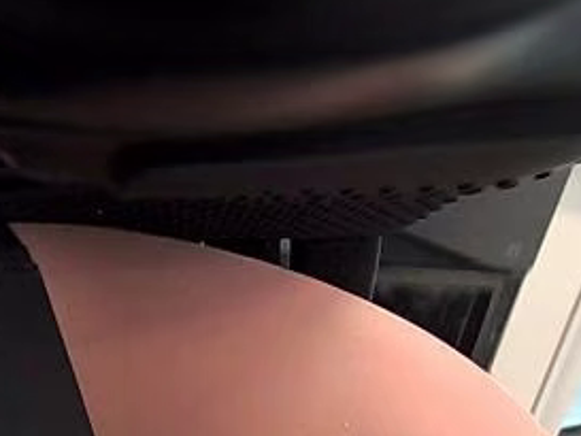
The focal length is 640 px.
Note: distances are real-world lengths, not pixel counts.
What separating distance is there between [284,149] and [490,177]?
2.4cm

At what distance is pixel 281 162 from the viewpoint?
62mm

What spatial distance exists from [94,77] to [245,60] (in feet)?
0.039

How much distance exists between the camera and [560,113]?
0.064 metres

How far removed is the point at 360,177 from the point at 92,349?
0.144ft

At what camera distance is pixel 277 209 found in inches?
3.55

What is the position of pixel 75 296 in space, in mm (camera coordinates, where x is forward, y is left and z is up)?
(87, 30, -11)

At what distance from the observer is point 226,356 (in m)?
0.087

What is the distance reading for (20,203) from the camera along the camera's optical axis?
0.065 meters

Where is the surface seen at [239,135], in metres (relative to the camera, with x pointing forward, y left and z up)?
(0.057, 0.005, 0.007)

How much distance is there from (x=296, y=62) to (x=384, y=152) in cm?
1.4

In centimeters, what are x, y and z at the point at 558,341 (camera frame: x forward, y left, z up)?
(69.4, -28.1, -13.3)

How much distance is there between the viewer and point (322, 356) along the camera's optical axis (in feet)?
0.295

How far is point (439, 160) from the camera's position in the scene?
65 millimetres

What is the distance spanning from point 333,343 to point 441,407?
0.019 m

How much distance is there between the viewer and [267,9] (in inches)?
2.00

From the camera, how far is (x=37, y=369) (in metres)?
0.061

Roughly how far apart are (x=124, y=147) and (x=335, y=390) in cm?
4.9
